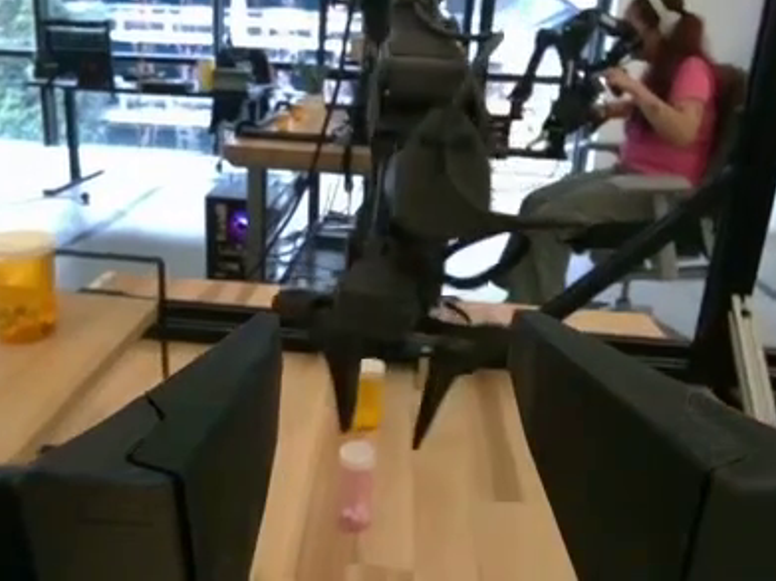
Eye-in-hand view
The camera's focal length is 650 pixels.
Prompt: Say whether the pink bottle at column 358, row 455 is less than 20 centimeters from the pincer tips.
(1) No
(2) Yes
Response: 1

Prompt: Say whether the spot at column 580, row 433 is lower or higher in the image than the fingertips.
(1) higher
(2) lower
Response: 2

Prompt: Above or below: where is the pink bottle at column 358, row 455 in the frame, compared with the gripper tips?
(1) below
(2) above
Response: 1

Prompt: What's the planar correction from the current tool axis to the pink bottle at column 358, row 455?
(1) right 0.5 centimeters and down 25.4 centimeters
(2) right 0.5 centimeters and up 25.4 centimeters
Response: 1

